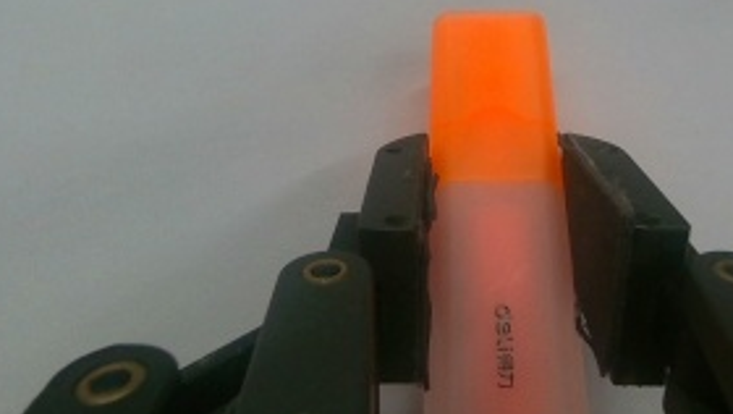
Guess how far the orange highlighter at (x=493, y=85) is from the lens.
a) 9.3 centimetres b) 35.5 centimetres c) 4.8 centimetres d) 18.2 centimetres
a) 9.3 centimetres
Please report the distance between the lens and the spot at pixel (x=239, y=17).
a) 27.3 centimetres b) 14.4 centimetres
b) 14.4 centimetres
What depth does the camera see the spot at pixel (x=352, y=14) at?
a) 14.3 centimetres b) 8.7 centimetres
a) 14.3 centimetres
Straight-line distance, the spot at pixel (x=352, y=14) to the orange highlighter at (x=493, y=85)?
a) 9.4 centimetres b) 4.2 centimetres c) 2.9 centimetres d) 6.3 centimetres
d) 6.3 centimetres
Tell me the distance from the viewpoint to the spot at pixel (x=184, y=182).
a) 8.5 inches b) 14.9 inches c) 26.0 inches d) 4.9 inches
d) 4.9 inches
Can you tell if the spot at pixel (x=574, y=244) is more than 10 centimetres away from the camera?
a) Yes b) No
b) No
